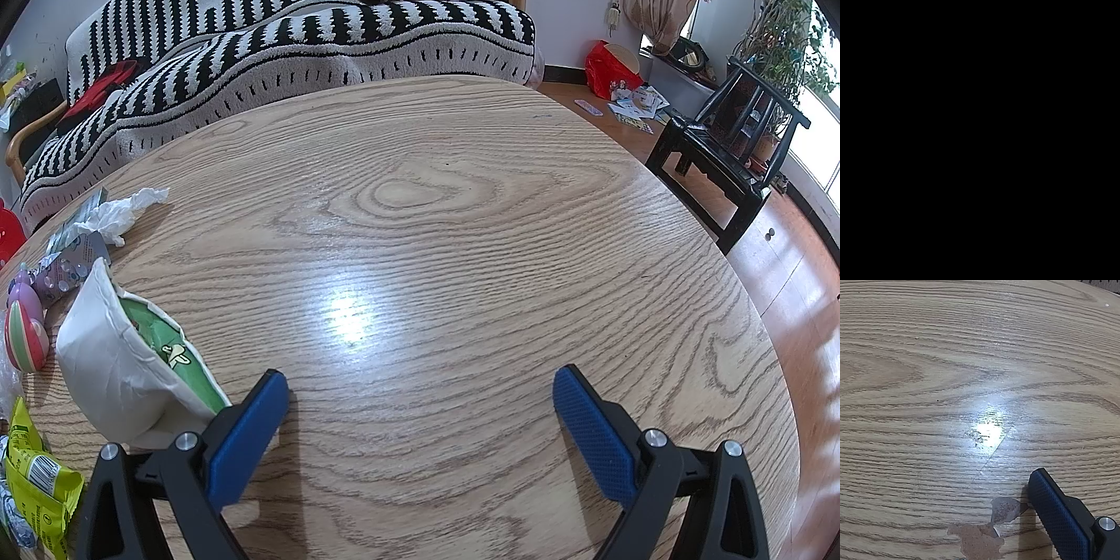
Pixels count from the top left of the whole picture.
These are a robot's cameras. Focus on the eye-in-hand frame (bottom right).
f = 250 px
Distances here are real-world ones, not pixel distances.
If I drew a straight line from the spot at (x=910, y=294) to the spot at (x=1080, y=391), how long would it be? About 17.0 centimeters.
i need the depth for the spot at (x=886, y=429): About 12.7 centimeters.
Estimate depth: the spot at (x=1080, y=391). About 16.8 centimeters.
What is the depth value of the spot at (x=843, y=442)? About 11.8 centimeters.
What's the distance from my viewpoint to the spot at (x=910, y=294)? About 20.3 centimeters.
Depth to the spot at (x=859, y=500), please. About 10.4 centimeters.
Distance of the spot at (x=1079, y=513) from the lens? About 8.2 centimeters.
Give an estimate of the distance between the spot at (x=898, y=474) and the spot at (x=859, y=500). About 2.4 centimeters.
